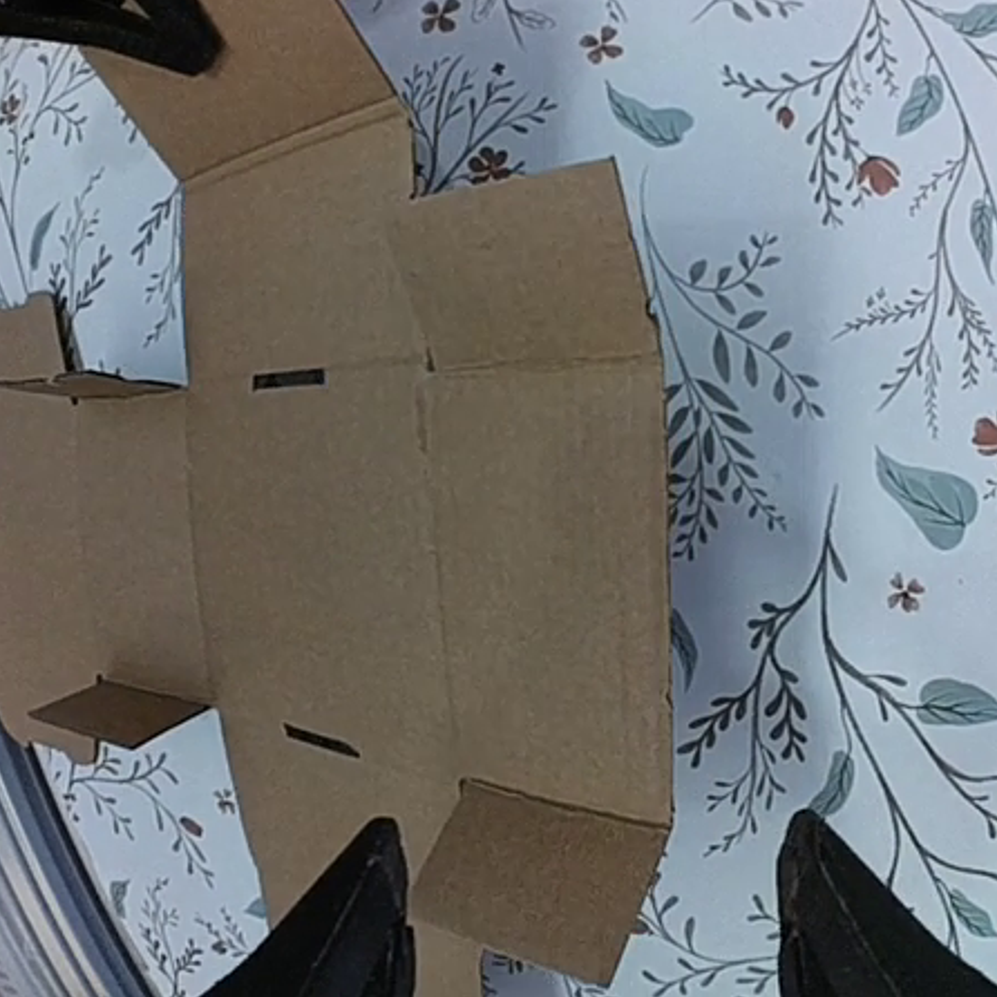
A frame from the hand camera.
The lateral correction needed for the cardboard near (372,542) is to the left.
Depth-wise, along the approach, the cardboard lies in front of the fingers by 10 cm.
